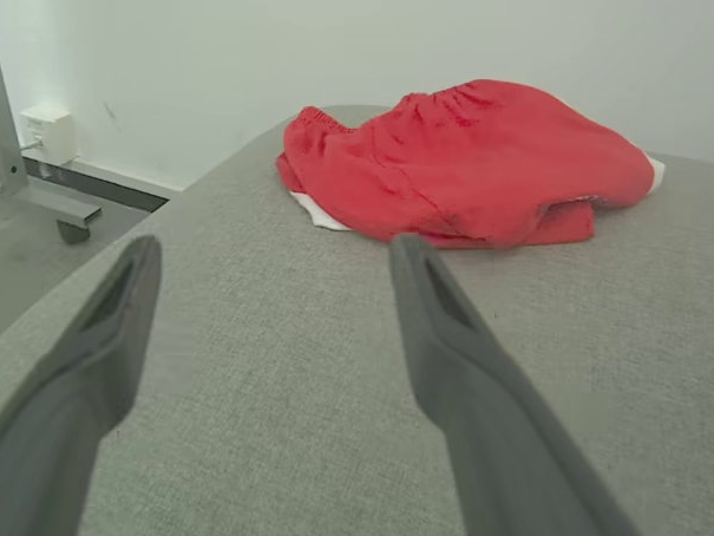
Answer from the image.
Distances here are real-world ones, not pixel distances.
[request] How far is pixel [301, 479] from pixel [302, 180]?
[reply] 8 inches.
[request] How far is pixel [537, 304] from pixel [235, 111]?
[reply] 26 inches.
[request] How far is pixel [163, 488] from pixel [683, 442]?
[reply] 9 inches.
[request] What's the distance from my viewpoint to pixel [163, 488]?
[reply] 9 inches.
[request] Given pixel [235, 111] and pixel [111, 313], return the one closer to the camera.
[reply] Pixel [111, 313].
[request] Next: pixel [537, 304] or pixel [683, 442], which is closer to the camera?
[reply] Pixel [683, 442].
